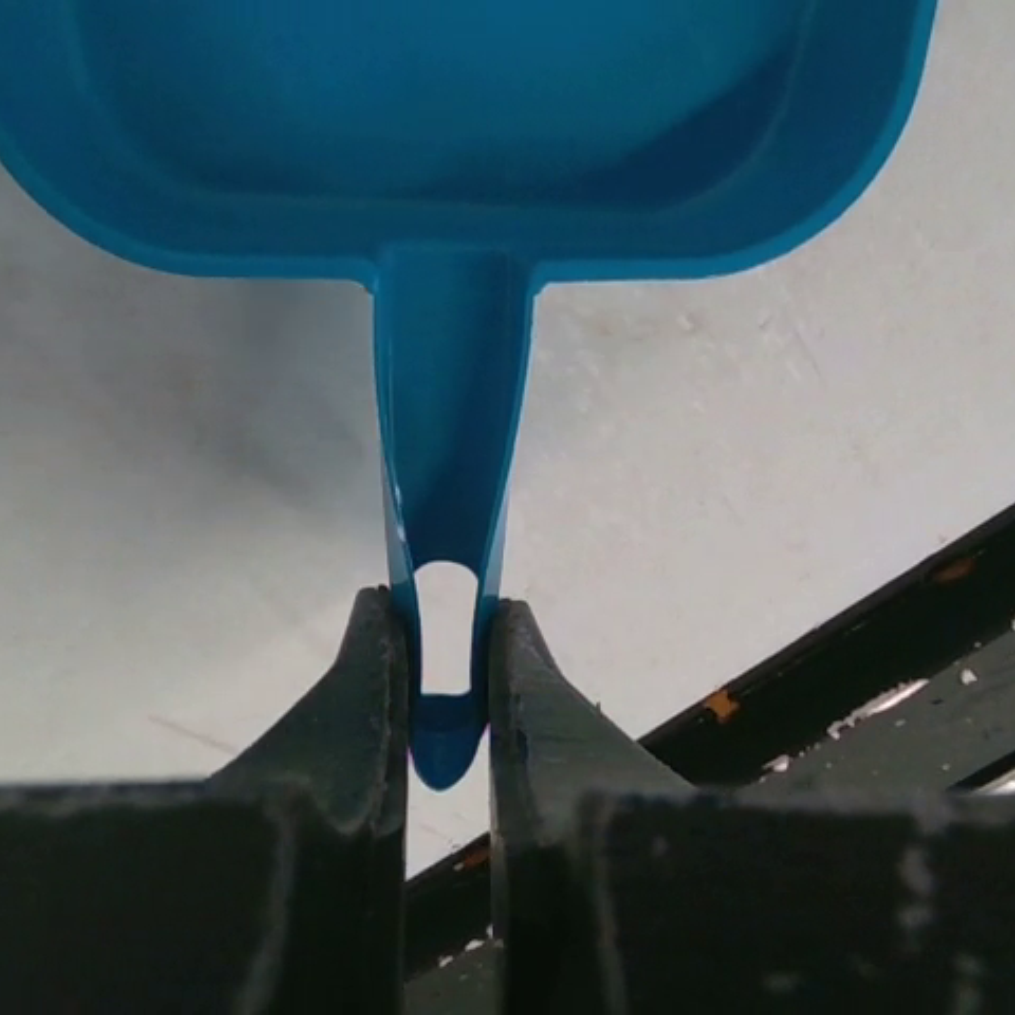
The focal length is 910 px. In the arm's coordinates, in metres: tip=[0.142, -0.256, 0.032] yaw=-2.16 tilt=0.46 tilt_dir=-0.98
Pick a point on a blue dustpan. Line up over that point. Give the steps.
Blue dustpan: at (459, 153)
Where the gripper would land: (443, 553)
Gap right in the picture ≈ 0.002 m
Gap up in the picture ≈ 0.070 m
Picture right, in the arm's axes = (cos(yaw), sin(yaw)) = (cos(-2.16), sin(-2.16)) = (-0.556, -0.831)
Picture up, in the arm's axes = (-sin(yaw), cos(yaw)) = (0.831, -0.556)
Move = gap right * picture right + gap up * picture up = 0.002 * (-0.556, -0.831) + 0.070 * (0.831, -0.556) = (0.057, -0.041) m
Target = tip + move = (0.142, -0.256) + (0.057, -0.041) = (0.199, -0.297) m
Distance to move = sqrt(0.057^2 + (-0.041)^2) = 0.070 m
Lined up already (within 0.02 m)? 0.070 >= 0.02, so no
